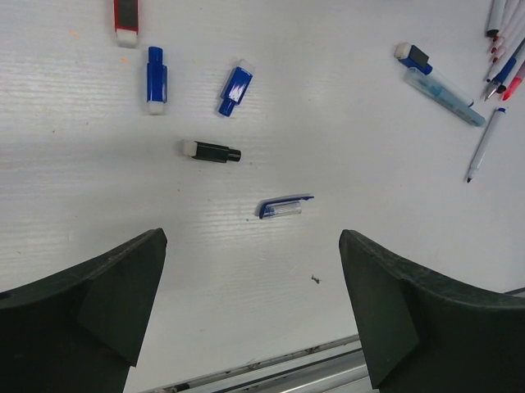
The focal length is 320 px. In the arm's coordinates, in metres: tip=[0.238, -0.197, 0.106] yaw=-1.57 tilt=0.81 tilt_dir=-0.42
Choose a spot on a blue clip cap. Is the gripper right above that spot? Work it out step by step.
Blue clip cap: pixel (241, 75)
Where the gripper would land: (204, 202)
Offset right in the image ≈ 0.025 m
Offset up in the image ≈ 0.089 m
Image right, in the arm's axes = (cos(yaw), sin(yaw)) = (cos(-1.57), sin(-1.57)) = (0.001, -1.000)
Image up, in the arm's axes = (-sin(yaw), cos(yaw)) = (1.000, 0.001)
Move = offset right × image right + offset up × image up = 0.025 × (0.001, -1.000) + 0.089 × (1.000, 0.001) = (0.089, -0.025) m
Target = tip + move = (0.238, -0.197) + (0.089, -0.025) = (0.327, -0.222) m
Distance to move = √(0.089² + (-0.025)²) = 0.092 m
Lined up (within 0.02 m)? 0.092 ≥ 0.02, so no
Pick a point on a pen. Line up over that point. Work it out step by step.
Pen: pixel (498, 114)
Where the gripper would land: (204, 202)
Offset right in the image ≈ 0.323 m
Offset up in the image ≈ 0.075 m
Image right, in the arm's axes = (cos(yaw), sin(yaw)) = (cos(-1.57), sin(-1.57)) = (0.001, -1.000)
Image up, in the arm's axes = (-sin(yaw), cos(yaw)) = (1.000, 0.001)
Move = offset right × image right + offset up × image up = 0.323 × (0.001, -1.000) + 0.075 × (1.000, 0.001) = (0.075, -0.323) m
Target = tip + move = (0.238, -0.197) + (0.075, -0.323) = (0.313, -0.520) m
Distance to move = √(0.075² + (-0.323)²) = 0.332 m
Lined up already (within 0.02 m)? 0.332 ≥ 0.02, so no
